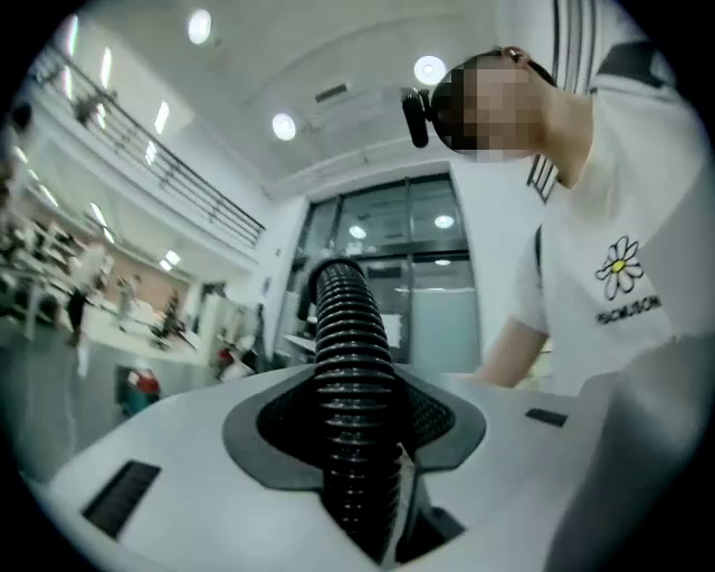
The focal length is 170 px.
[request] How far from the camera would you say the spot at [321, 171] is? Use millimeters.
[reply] 3636
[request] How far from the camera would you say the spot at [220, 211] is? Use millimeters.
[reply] 3144
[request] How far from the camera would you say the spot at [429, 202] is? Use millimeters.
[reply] 2987
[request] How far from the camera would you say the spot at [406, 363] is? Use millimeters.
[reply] 2112
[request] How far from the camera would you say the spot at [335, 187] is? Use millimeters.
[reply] 3790
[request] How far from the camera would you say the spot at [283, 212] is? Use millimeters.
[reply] 4241
